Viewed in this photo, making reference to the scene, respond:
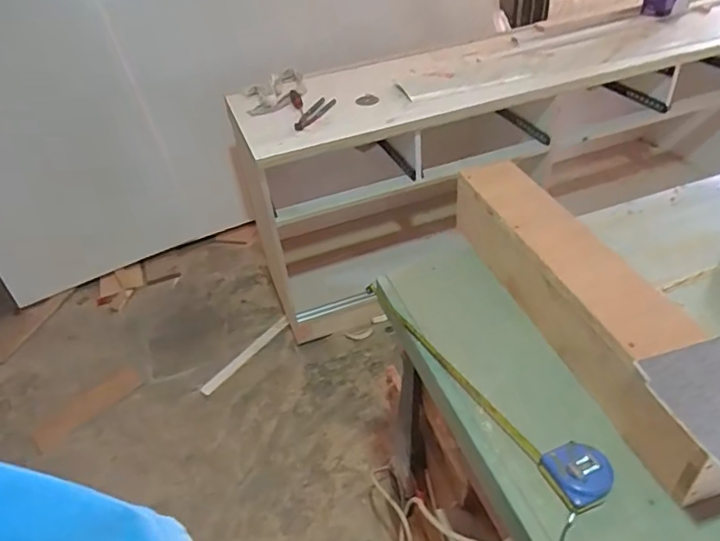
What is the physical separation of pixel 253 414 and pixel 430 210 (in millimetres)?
1189

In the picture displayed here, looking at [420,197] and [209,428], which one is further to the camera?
[420,197]

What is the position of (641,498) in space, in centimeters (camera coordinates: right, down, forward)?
(31.7, 25.5, 60.9)

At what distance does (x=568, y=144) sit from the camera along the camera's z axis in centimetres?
204.0

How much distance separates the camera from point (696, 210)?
101.9cm

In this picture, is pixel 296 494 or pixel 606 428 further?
pixel 296 494

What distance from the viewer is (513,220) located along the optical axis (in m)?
0.842

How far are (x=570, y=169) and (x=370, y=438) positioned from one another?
1747 mm

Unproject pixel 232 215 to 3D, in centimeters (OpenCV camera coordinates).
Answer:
(-42.1, -18.4, 175.9)

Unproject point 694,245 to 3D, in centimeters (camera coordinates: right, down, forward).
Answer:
(58.1, -4.4, 93.3)

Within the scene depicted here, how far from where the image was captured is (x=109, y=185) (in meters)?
1.400

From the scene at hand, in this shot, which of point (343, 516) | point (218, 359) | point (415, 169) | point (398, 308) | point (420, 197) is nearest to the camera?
point (398, 308)

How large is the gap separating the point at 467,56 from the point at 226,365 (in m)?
1.490

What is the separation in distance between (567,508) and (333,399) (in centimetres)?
125.7

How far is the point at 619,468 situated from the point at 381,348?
1411 millimetres

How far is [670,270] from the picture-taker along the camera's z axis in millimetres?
882

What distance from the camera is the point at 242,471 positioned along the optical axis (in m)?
1.649

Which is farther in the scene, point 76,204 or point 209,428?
point 209,428

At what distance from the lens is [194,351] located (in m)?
2.093

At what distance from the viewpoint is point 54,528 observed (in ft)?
0.838

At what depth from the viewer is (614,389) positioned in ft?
2.171

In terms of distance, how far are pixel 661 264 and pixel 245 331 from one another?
1.607 meters

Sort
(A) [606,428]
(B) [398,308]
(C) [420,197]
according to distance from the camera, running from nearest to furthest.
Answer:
(A) [606,428] < (B) [398,308] < (C) [420,197]
